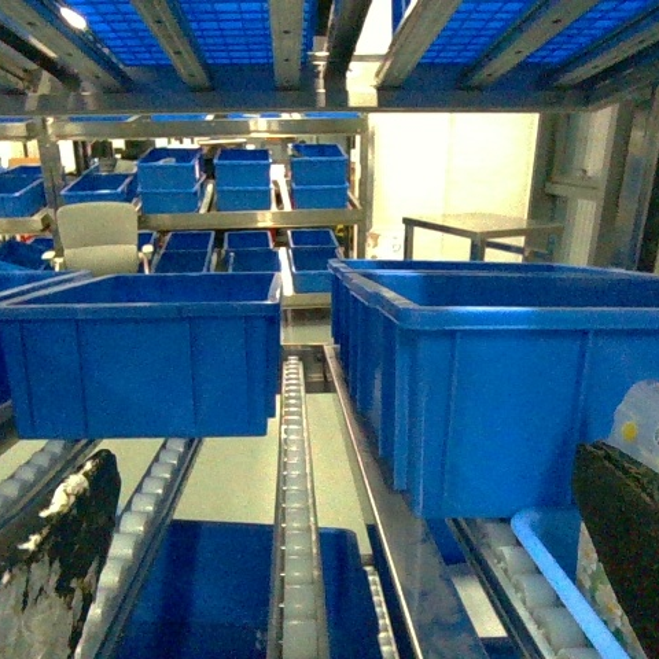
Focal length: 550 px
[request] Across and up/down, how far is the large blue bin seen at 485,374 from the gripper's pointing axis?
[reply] Right 5.0in / down 6.4in
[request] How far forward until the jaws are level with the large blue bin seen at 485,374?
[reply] ~10.4in
